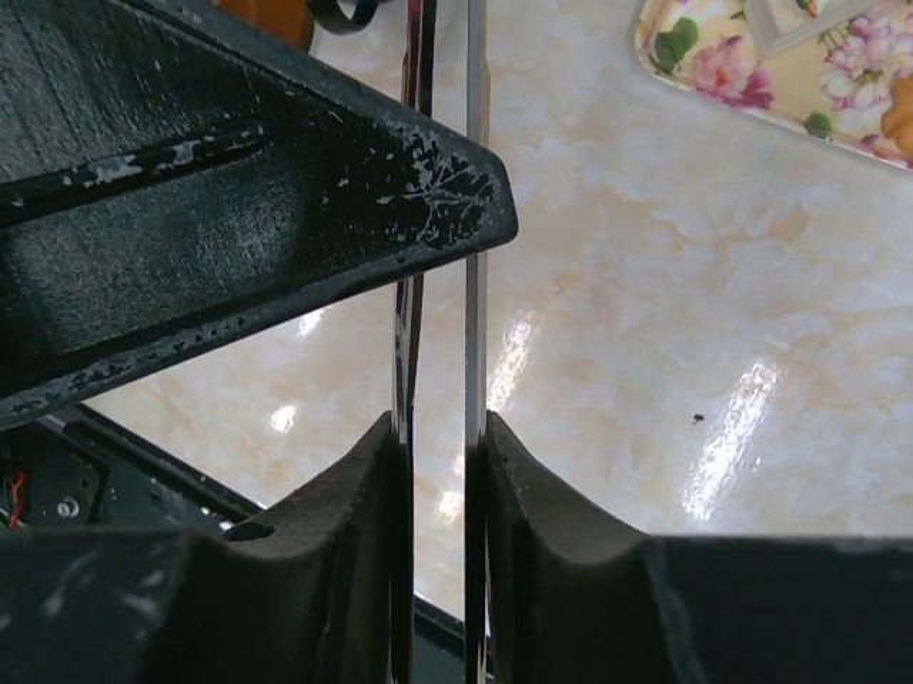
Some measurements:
claw tip to the tray at (x=822, y=89) distance: 254 mm
